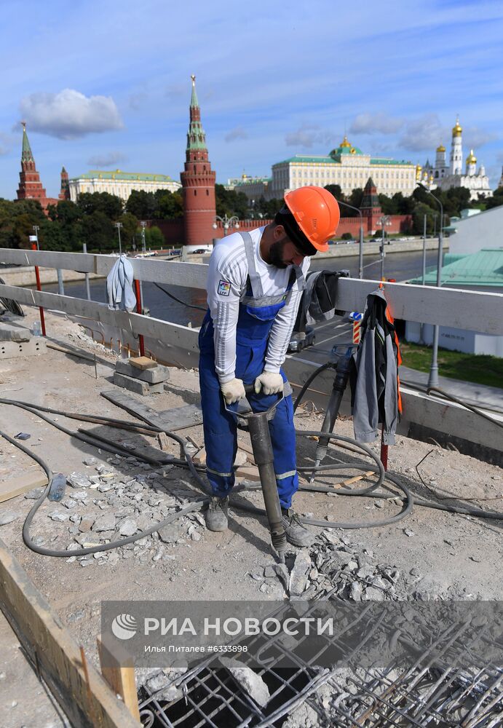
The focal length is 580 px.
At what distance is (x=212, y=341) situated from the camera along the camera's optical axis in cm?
309

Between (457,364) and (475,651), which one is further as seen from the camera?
(457,364)

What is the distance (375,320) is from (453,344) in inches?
1184

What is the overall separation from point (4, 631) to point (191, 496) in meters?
1.37

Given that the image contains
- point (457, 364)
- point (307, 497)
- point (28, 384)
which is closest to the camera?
point (307, 497)

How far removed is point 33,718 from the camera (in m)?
2.15

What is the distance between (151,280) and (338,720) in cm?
481

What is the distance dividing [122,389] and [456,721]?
14.6 ft

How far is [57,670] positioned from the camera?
2.18 m

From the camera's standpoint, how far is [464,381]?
2486 centimetres

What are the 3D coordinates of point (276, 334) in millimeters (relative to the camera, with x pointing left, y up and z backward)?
(-138, 160, -3141)

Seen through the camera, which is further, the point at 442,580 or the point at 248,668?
the point at 442,580

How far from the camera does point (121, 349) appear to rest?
7.96 m

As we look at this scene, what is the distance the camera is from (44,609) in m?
2.30

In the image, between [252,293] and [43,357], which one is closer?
[252,293]

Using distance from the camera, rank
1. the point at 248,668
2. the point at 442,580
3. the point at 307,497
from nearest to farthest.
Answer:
1. the point at 248,668
2. the point at 442,580
3. the point at 307,497

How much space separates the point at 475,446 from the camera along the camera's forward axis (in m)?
4.54

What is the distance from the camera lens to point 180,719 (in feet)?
7.16

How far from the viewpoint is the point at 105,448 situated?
4418mm

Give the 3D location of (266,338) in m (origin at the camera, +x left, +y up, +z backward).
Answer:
(-0.08, 0.14, -3.15)

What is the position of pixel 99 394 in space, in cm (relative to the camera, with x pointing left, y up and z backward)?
(153, -31, -582)

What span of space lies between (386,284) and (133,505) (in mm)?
2133

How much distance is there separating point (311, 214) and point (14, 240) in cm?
7382
